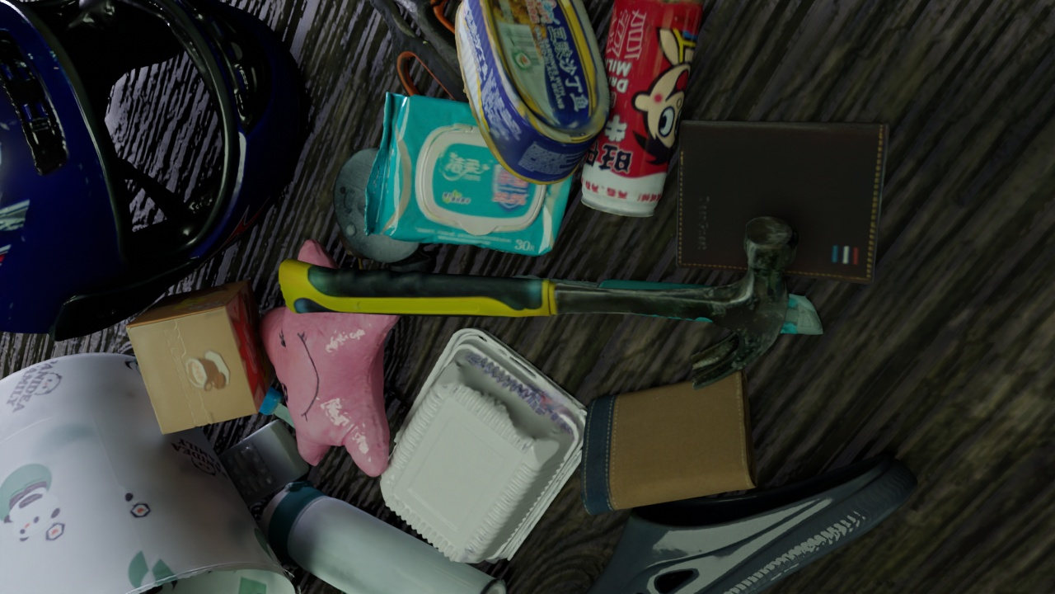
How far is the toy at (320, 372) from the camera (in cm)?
61.2
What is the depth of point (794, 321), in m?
0.513
